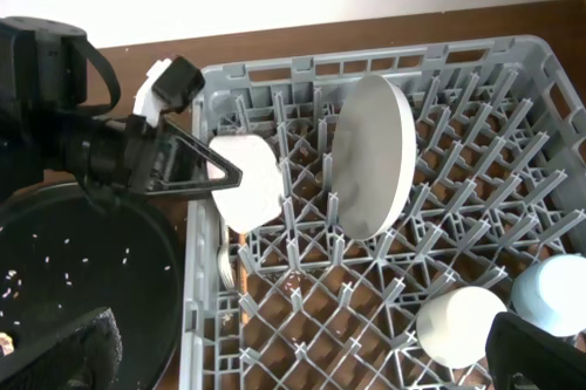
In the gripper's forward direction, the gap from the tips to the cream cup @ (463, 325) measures 201 mm.
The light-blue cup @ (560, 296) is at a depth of 342 mm.
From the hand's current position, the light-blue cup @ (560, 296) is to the right.
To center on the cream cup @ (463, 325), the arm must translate right.
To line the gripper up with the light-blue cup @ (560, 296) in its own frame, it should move 239 mm right and 159 mm down.
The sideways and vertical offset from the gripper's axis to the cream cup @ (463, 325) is 156 mm right and 191 mm down.
